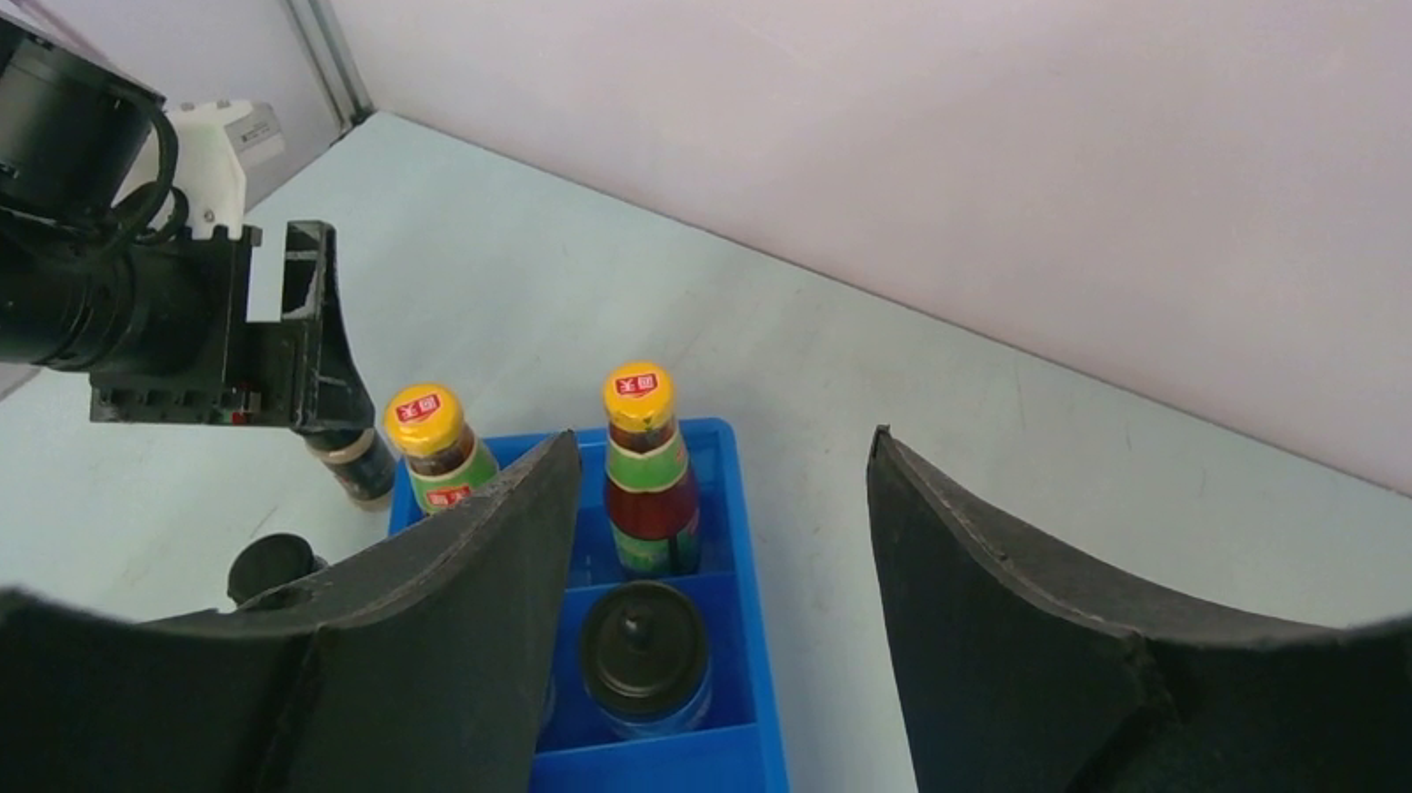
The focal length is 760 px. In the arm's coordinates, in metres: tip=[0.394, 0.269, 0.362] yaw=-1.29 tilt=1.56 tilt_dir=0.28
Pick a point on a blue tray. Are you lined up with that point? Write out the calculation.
Blue tray: at (725, 756)
Where the gripper would land if it went straight down: (722, 784)
Gap right in the image ≈ 0.001 m
Gap up in the image ≈ 0.008 m
Image right, in the arm's axes = (cos(yaw), sin(yaw)) = (cos(-1.29), sin(-1.29)) = (0.277, -0.961)
Image up, in the arm's axes = (-sin(yaw), cos(yaw)) = (0.961, 0.277)
Move = gap right × image right + gap up × image up = 0.001 × (0.277, -0.961) + 0.008 × (0.961, 0.277) = (0.008, 0.001) m
Target = tip + move = (0.394, 0.269) + (0.008, 0.001) = (0.402, 0.270) m
Length of the move = √(0.008² + 0.001²) = 0.008 m
Lined up (within 0.02 m)? 0.008 < 0.02, so yes
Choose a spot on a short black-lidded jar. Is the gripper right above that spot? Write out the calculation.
Short black-lidded jar: at (642, 644)
Where the gripper would land if it went straight down: (722, 784)
Gap right in the image ≈ -0.037 m
Gap up in the image ≈ 0.039 m
Image right, in the arm's axes = (cos(yaw), sin(yaw)) = (cos(-1.29), sin(-1.29)) = (0.277, -0.961)
Image up, in the arm's axes = (-sin(yaw), cos(yaw)) = (0.961, 0.277)
Move = gap right × image right + gap up × image up = -0.037 × (0.277, -0.961) + 0.039 × (0.961, 0.277) = (0.027, 0.046) m
Target = tip + move = (0.394, 0.269) + (0.027, 0.046) = (0.421, 0.315) m
Length of the move = √(0.027² + 0.046²) = 0.053 m
Lined up (within 0.02 m)? 0.053 ≥ 0.02, so no
